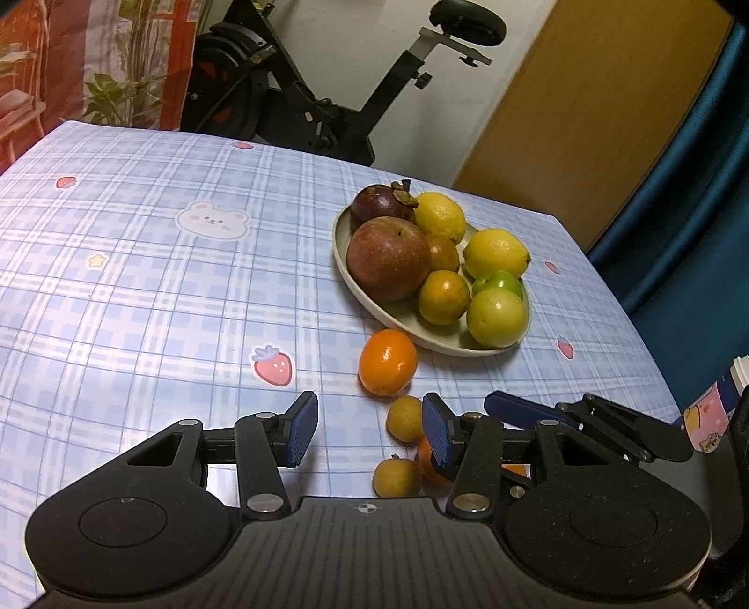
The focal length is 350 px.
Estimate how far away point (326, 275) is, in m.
0.272
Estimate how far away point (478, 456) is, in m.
0.080
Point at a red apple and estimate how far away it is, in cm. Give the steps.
Position in the image: (389, 259)
Endpoints: (359, 227), (419, 287)
Size in the image = √((419 - 359)² + (287 - 227)²) = 85 px
Real size ≈ 5.9 cm
Depth = focal length · real size / size in the image = 350 · 5.9 / 85 = 24.3 cm
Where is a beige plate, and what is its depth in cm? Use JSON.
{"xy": [424, 341], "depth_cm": 23.3}
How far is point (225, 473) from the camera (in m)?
0.155
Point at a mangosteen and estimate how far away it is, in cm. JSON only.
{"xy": [379, 202], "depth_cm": 27.1}
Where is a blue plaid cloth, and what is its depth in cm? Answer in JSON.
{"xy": [141, 290], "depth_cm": 20.2}
